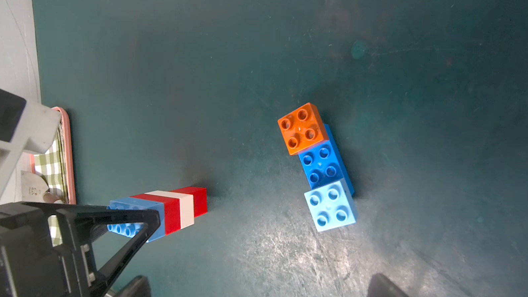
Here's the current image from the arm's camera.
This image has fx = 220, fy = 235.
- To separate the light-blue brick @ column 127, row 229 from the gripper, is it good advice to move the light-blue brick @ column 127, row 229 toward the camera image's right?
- no
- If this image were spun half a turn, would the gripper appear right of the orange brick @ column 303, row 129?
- yes
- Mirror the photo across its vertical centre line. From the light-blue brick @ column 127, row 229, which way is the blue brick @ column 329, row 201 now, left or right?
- left
